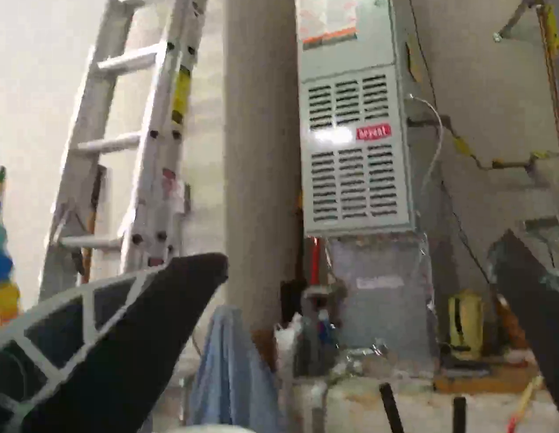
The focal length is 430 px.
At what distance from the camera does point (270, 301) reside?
1693mm

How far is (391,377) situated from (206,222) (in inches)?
31.34

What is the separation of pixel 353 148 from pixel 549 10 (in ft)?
2.985

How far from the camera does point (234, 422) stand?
1109mm

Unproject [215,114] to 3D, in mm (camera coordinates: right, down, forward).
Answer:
(-240, -358, 1541)

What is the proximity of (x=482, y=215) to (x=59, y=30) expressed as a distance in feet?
7.136

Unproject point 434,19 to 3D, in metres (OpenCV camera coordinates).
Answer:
(0.742, -0.960, 1.910)

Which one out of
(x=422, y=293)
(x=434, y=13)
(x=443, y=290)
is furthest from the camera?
(x=434, y=13)

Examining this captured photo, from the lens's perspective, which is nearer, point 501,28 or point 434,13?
point 501,28

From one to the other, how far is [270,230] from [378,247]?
47.7 centimetres

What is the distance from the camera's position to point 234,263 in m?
1.532

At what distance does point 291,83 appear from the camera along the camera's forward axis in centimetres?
194.4

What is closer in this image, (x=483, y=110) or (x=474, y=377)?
(x=474, y=377)

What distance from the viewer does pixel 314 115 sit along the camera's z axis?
138.4cm

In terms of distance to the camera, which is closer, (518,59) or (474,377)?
(474,377)

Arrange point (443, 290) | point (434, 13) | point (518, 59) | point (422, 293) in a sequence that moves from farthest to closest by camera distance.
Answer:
point (434, 13) → point (518, 59) → point (443, 290) → point (422, 293)

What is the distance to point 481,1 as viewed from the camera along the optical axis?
1.795 m

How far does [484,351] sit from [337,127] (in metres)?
0.892

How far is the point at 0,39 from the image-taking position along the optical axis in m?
2.315

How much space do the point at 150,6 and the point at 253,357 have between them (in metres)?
1.399

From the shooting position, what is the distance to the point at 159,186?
4.153 feet

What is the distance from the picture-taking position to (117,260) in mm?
1689

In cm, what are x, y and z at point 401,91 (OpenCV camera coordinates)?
(36.2, -37.7, 124.1)
